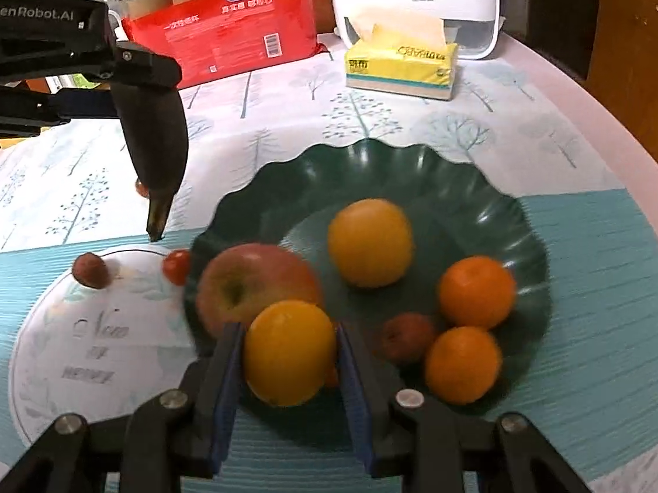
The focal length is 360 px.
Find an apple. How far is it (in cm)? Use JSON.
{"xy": [253, 286], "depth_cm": 17.6}
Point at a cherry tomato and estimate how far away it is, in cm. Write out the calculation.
Location: (175, 267)
Opposite edges: (175, 249), (175, 285)
Span in pixels = 285 - 249 = 36 px
Physical span ~ 2.6 cm
Depth = focal length * physical span / span in pixels = 360 * 2.6 / 36 = 26.0 cm
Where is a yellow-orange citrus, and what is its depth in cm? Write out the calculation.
Location: (369, 242)
Opposite edges: (364, 200), (377, 288)
Span in pixels = sqrt((377 - 364)**2 + (288 - 200)**2) = 89 px
Physical span ~ 5.2 cm
Depth = focal length * physical span / span in pixels = 360 * 5.2 / 89 = 21.0 cm
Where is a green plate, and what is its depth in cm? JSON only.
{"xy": [509, 210], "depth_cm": 22.3}
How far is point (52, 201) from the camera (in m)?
0.387
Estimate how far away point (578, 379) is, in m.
0.155
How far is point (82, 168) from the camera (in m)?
0.424
